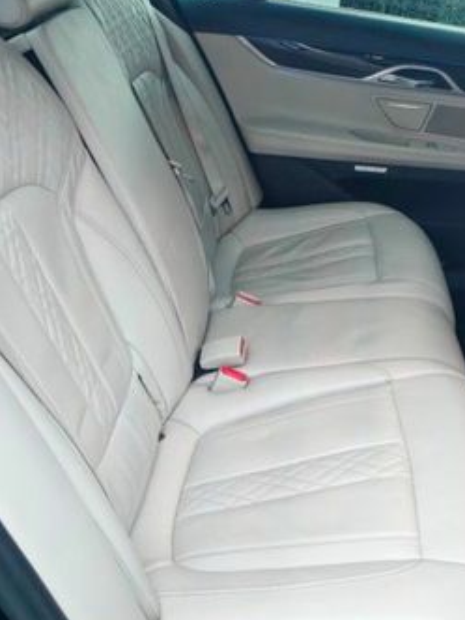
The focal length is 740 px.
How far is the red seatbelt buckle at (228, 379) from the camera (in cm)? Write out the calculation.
Opposite edges: (211, 381), (250, 379)
True size ≈ 6.5 cm
Size in pixels = √((250 − 211)² + (381 − 379)²) = 39 px
Depth = focal length × true size / size in pixels = 740 × 6.5 / 39 = 123.3 cm
